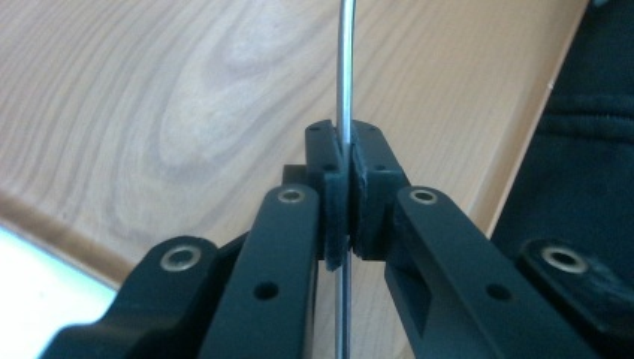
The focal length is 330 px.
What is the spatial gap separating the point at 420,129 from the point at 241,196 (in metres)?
0.096

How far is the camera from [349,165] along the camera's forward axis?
0.316ft

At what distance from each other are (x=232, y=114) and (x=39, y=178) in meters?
0.079

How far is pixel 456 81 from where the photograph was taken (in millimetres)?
176

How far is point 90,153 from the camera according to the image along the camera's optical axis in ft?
0.432

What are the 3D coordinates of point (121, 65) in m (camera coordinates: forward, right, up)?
(0.140, -0.085, 0.050)

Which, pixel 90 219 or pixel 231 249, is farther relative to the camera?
pixel 90 219

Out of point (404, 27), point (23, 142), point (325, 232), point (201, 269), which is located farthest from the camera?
point (404, 27)

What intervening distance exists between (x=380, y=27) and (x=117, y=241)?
16.0 centimetres

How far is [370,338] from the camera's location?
0.144 m

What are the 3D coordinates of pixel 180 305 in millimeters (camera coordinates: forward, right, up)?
(54, -23, -21)

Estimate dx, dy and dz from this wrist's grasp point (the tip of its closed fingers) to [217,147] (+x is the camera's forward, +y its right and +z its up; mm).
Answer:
(35, -49, 10)

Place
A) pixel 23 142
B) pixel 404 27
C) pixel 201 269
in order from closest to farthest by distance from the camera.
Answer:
1. pixel 201 269
2. pixel 23 142
3. pixel 404 27

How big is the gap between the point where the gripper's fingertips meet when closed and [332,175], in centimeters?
2.2

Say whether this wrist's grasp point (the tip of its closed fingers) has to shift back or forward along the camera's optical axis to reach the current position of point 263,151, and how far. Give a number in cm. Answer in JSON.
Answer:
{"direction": "forward", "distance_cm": 3.9}

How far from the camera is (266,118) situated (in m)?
0.150

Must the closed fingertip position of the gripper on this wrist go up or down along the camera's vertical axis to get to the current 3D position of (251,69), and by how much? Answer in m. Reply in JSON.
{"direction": "up", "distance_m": 0.047}

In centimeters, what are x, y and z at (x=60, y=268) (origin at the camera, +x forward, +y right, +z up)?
(12.7, -10.1, -3.5)

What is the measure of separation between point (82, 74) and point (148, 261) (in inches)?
4.55

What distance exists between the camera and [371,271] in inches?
5.86

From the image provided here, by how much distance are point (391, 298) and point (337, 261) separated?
69 millimetres

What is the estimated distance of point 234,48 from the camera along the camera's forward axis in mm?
152

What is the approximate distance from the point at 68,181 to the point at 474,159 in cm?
18.7

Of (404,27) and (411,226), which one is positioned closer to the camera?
(411,226)

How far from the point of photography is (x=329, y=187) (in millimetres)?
86

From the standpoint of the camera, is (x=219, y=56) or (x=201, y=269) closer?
(x=201, y=269)

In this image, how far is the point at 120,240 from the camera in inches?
5.07
